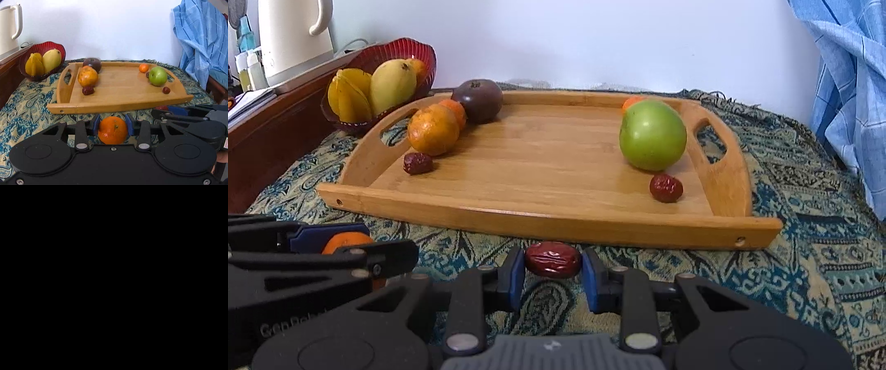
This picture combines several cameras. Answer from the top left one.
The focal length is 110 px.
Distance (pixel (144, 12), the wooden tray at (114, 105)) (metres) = 0.59
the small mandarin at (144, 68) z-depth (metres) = 0.38
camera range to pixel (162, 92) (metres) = 0.29
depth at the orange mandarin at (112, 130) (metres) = 0.12
